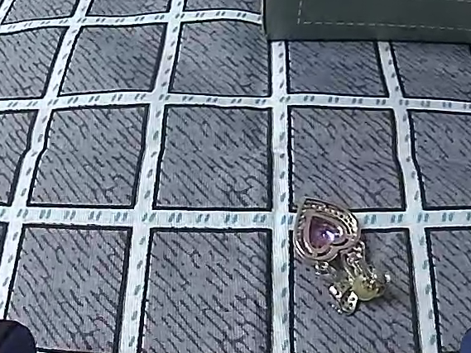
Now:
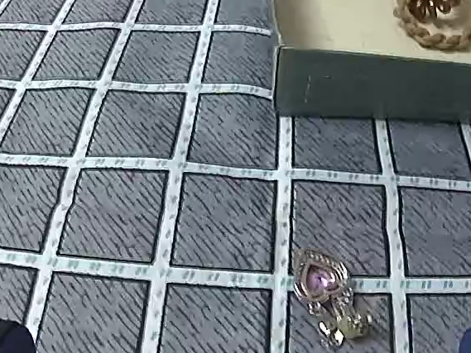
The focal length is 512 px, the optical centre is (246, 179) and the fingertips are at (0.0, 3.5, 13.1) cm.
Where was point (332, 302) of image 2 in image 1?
[341, 259]
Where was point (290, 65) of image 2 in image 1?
out of view
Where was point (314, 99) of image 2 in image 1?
[307, 18]
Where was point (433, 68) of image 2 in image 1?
out of view
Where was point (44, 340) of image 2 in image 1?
[15, 302]
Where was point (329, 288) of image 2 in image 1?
[336, 243]
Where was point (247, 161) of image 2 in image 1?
[237, 89]
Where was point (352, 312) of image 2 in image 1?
[365, 268]
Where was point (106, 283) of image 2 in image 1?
[82, 234]
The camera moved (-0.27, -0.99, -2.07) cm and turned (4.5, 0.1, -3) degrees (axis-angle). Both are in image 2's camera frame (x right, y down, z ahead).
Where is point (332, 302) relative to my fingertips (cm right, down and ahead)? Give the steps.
Same point in image 1: (341, 259)
Lens distortion: too large to triangulate
Depth ≈ 15.7 cm
Right of the camera = (x − centre x) × depth ÷ focal length = (332 − 246) × 15.7 ÷ 512 = 2.6 cm
Down from the camera = (y − centre y) × depth ÷ focal length = (302 − 179) × 15.7 ÷ 512 = 3.8 cm
Offset = (right, down, depth) − fingertips = (2.6, 3.8, 15.7) − (0.0, 3.5, 13.1) = (2.6, 0.3, 2.6) cm
Between the fingers? no
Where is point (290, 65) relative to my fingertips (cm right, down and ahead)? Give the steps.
Same point in image 1: out of view, so can't triangulate
Depth ≈ 18.1 cm
Right of the camera = (x − centre x) × depth ÷ focal length = (290 − 246) × 18.1 ÷ 512 = 1.6 cm
Down from the camera = (y − centre y) × depth ÷ focal length = (65 − 179) × 18.1 ÷ 512 = -4.0 cm
Offset = (right, down, depth) − fingertips = (1.6, -4.0, 18.1) − (0.0, 3.5, 13.1) = (1.6, -7.5, 5.0) cm
Between the fingers? no
